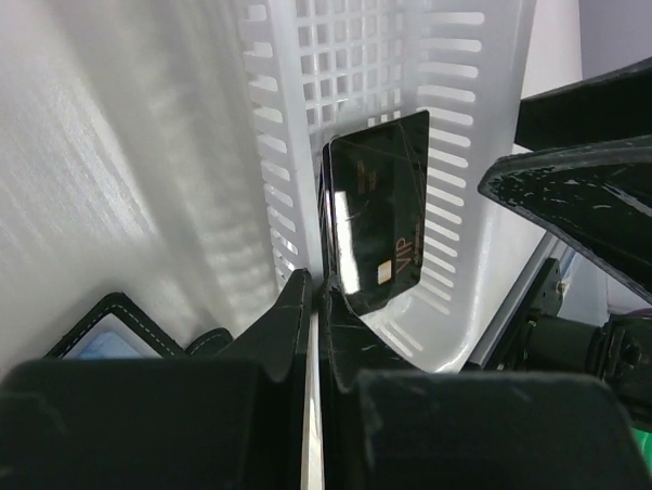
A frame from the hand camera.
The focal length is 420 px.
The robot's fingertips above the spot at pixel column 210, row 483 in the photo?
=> yes
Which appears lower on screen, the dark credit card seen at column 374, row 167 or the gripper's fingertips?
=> the gripper's fingertips
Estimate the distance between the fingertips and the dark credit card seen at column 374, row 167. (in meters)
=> 0.06
